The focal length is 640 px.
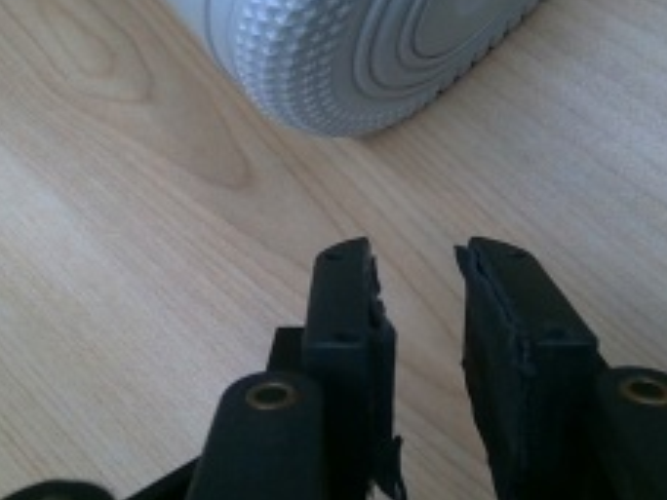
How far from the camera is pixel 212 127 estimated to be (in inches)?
6.50

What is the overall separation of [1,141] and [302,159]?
8.4cm

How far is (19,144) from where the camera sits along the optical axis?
175 millimetres

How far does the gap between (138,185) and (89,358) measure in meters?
0.046

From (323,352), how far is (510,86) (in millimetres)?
103

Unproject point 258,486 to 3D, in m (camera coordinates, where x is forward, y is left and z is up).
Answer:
(0.057, 0.007, -0.021)

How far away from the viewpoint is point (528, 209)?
0.486 ft

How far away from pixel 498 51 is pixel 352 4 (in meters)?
0.072

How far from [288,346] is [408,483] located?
0.245 feet

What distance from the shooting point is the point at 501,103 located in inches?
5.98

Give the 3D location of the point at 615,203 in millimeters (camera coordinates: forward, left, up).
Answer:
(144, -66, 11)

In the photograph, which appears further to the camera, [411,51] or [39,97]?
[39,97]

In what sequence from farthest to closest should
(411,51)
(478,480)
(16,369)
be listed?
(16,369)
(478,480)
(411,51)

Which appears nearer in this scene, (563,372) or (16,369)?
(563,372)

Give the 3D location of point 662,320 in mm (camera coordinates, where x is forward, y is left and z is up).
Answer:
(140, -74, -16)

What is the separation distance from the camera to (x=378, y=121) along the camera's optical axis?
0.140 meters

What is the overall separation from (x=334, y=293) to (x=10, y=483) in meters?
0.124

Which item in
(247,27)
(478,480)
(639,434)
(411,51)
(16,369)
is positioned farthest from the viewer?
(16,369)

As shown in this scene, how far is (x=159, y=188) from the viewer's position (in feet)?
0.544

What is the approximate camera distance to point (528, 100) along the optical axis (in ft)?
0.495

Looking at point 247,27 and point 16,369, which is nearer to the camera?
point 247,27

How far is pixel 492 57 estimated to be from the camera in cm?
15.4

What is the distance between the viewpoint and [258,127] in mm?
163
